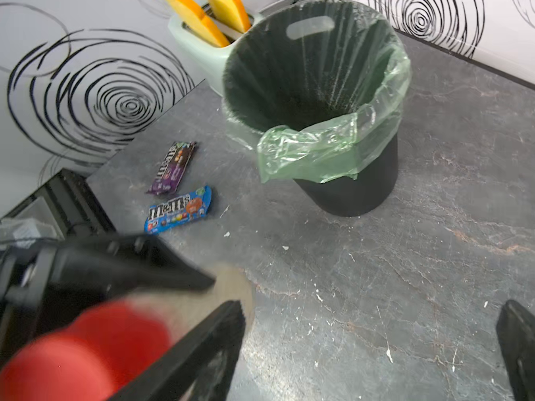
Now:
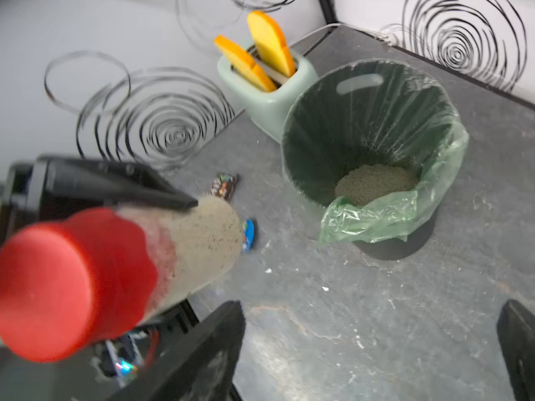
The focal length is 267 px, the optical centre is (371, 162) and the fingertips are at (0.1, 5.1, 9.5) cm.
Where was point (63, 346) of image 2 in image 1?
out of view
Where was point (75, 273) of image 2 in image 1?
out of view
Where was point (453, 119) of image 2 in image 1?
[396, 46]
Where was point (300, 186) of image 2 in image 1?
[246, 125]
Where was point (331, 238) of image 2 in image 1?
[272, 168]
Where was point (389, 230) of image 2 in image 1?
[336, 164]
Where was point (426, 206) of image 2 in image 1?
[366, 128]
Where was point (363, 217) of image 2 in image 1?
[302, 140]
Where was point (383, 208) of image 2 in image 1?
[323, 130]
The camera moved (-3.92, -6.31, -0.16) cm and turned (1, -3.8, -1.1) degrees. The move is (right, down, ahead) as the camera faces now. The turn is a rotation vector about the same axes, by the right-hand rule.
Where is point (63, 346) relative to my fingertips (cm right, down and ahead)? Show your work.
Same point in image 1: out of view, so can't triangulate
Depth ~ 12.1 cm
Right of the camera ~ -14.0 cm
Down from the camera ~ 7.8 cm
From the fingertips = (right, down, depth) - fingertips = (-14.0, 7.8, 12.1) - (0.1, 5.1, 9.5) = (-14.1, 2.7, 2.6) cm
Is that point where the fingertips would close? no
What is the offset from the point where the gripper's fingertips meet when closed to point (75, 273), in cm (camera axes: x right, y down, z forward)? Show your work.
Same point in image 1: out of view, so can't triangulate
Depth ~ 12.3 cm
Right of the camera ~ -13.7 cm
Down from the camera ~ 4.8 cm
From the fingertips = (right, down, depth) - fingertips = (-13.7, 4.8, 12.3) - (0.1, 5.1, 9.5) = (-13.8, -0.3, 2.8) cm
Is that point where the fingertips would close? no
